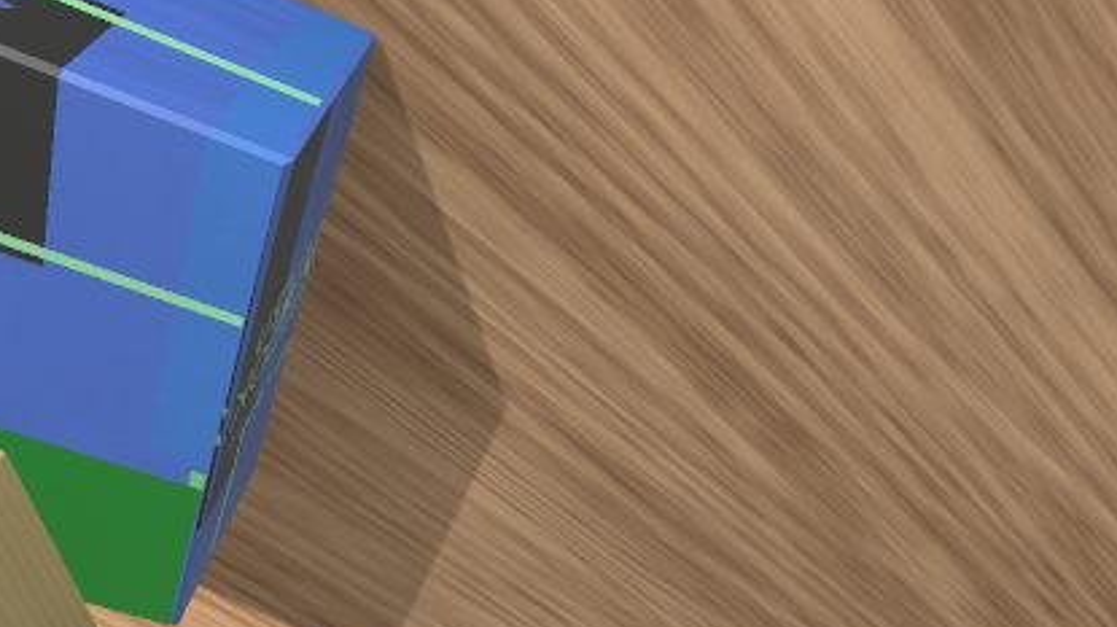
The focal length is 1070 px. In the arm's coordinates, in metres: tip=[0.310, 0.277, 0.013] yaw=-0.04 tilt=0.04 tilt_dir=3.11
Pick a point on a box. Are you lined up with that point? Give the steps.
Box: pixel (76, 205)
Where the gripper would land: (693, 139)
Error right in the picture ≈ -0.069 m
Error up in the picture ≈ 0.007 m, ignoring height (the point only appears below the landing spot because of the viewpoint)
Picture right, in the arm's axes = (cos(yaw), sin(yaw)) = (cos(-0.04), sin(-0.04)) = (0.999, -0.040)
Picture up, in the arm's axes = (-sin(yaw), cos(yaw)) = (0.040, 0.999)
Move = error right × picture right + error up × picture up = -0.069 × (0.999, -0.040) + 0.007 × (0.040, 0.999) = (-0.069, 0.010) m
Goal = tip + move = (0.310, 0.277) + (-0.069, 0.010) = (0.241, 0.287) m
Length of the move = √((-0.069)² + 0.010²) = 0.070 m
Lined up (within 0.02 m)? 0.070 ≥ 0.02, so no
